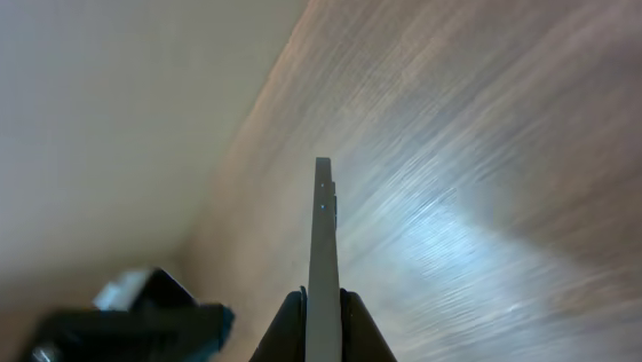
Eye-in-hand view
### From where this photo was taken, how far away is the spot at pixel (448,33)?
around 0.292 metres

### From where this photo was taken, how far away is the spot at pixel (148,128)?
around 0.515 metres

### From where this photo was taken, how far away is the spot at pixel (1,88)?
around 0.382 metres

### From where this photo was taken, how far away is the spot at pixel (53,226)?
around 0.630 metres

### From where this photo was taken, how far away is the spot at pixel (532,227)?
around 0.251 metres

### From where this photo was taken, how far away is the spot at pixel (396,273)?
around 0.353 metres

